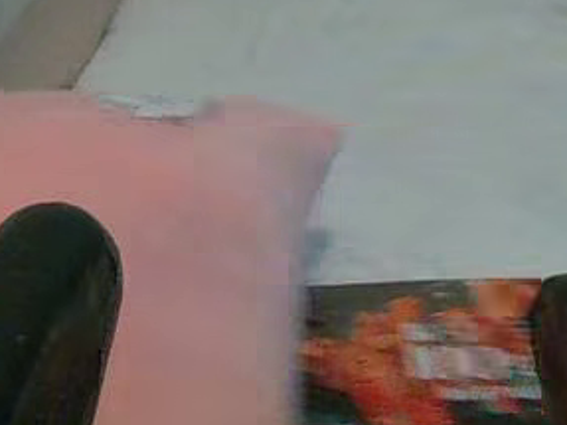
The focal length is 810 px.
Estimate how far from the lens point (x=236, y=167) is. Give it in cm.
33.9
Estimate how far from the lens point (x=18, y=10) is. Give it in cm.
75.3
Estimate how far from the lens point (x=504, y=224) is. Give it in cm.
51.5
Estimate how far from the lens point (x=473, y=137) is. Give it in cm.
63.3
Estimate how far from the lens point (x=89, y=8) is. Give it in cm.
92.1
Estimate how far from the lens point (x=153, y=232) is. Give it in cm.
27.5
